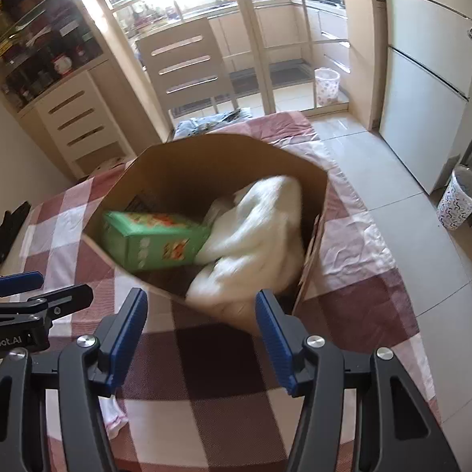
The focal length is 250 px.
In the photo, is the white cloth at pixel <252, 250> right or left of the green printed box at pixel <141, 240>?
right
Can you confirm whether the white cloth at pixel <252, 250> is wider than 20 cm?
no
